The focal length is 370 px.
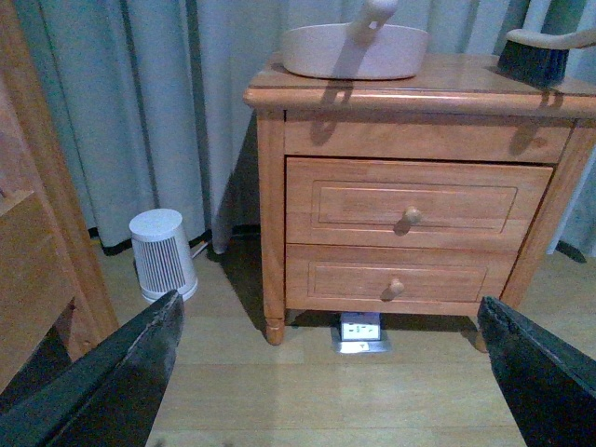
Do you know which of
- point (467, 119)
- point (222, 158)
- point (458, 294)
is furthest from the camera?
point (222, 158)

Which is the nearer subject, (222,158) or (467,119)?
(467,119)

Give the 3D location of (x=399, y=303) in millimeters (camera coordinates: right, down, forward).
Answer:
(181, 133, 660)

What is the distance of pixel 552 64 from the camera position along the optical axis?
19.50 inches

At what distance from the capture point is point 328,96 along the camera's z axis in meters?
0.46

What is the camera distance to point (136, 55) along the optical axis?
0.74 metres

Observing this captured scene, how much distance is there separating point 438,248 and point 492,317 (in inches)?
20.88

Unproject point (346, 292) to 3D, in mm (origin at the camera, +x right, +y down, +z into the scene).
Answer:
(86, 114, 654)

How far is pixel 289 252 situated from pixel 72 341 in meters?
0.37

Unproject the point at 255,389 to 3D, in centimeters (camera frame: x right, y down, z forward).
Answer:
(-7.5, 28.7, 65.8)

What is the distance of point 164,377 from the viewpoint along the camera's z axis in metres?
0.09

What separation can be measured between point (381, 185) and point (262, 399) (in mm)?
416

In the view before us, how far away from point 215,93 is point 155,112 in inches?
5.33

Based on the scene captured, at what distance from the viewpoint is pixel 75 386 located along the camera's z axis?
0.07m

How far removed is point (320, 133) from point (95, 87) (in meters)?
0.54

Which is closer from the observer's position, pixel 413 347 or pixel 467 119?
pixel 467 119

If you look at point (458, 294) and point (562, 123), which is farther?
point (458, 294)

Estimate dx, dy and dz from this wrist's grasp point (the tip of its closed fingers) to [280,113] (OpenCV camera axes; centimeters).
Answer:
(-3.1, -17.0, 37.8)

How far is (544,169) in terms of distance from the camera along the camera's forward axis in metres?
0.52

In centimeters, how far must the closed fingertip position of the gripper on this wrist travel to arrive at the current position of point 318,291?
56.2

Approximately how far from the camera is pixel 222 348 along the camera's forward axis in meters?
0.73

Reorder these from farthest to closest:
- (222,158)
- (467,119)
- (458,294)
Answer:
(222,158) > (458,294) > (467,119)

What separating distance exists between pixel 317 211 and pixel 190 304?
0.42m

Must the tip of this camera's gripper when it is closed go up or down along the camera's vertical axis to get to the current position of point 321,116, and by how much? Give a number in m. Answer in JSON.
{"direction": "up", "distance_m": 0.168}

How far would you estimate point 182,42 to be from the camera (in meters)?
0.76

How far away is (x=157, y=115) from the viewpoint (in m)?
0.79

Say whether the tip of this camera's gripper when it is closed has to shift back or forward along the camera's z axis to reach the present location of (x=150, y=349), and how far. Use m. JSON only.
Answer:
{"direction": "back", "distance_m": 0.022}
